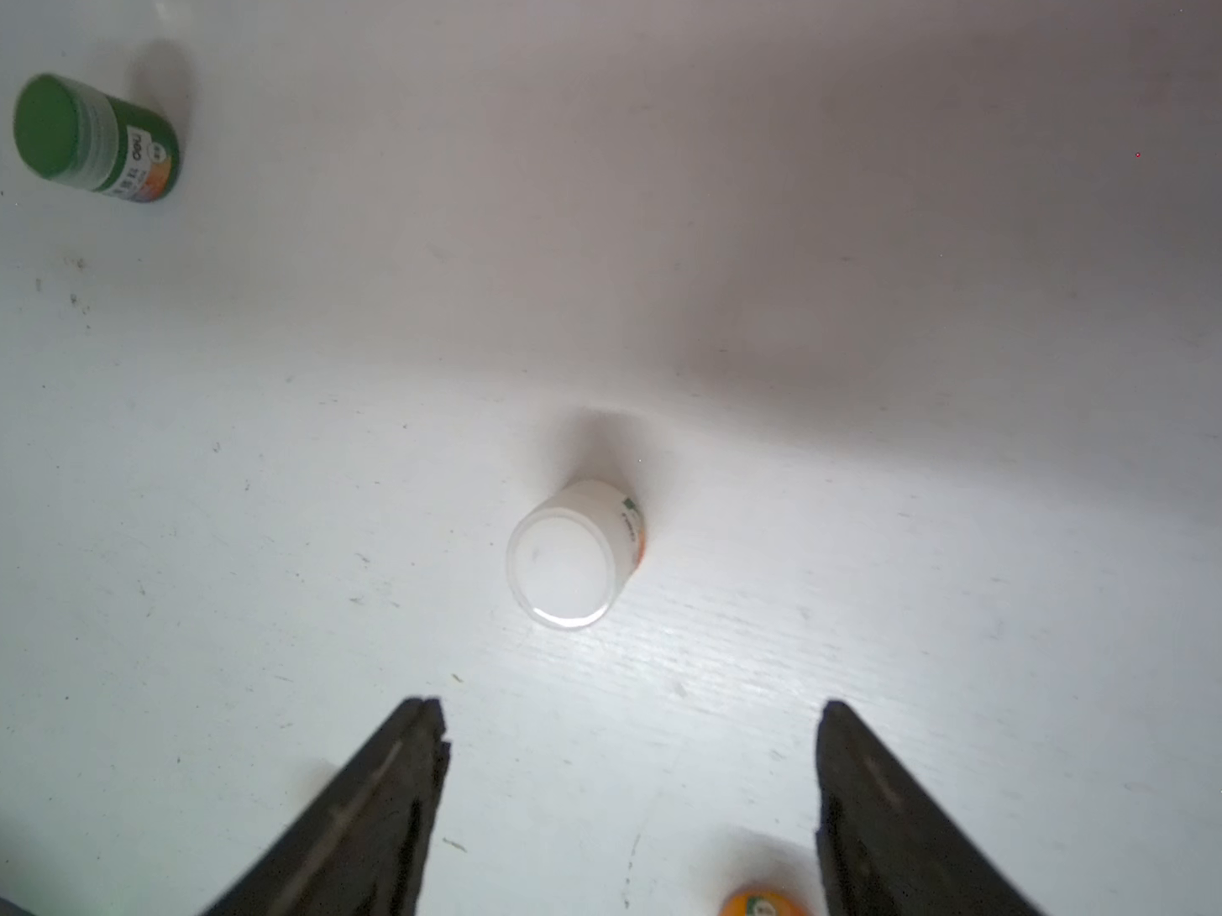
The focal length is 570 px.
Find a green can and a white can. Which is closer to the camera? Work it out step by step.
Green can: pixel (95, 141), depth ~ 19.4 cm
White can: pixel (576, 546), depth ~ 15.4 cm
Compare the depths: 15.4 < 19.4
Answer: white can
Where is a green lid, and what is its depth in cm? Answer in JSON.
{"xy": [44, 109], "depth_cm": 19.0}
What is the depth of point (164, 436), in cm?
23.4
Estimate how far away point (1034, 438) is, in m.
0.152
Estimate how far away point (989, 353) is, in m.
0.153
